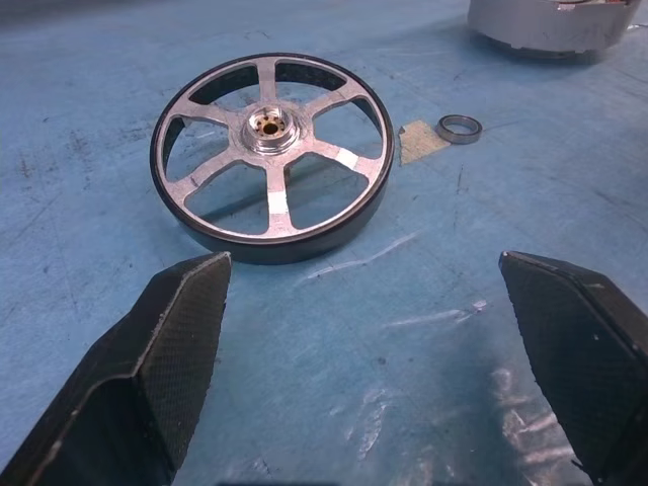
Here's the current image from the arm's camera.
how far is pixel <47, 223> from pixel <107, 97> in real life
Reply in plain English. The 3D distance between pixel <107, 97> and pixel <47, 223> comes to 98 millimetres.
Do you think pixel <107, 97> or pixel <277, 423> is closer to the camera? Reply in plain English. When pixel <107, 97> and pixel <277, 423> are compared by distance to the camera, the closer is pixel <277, 423>.
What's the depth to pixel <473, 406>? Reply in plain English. The scene depth at pixel <473, 406> is 99 millimetres.
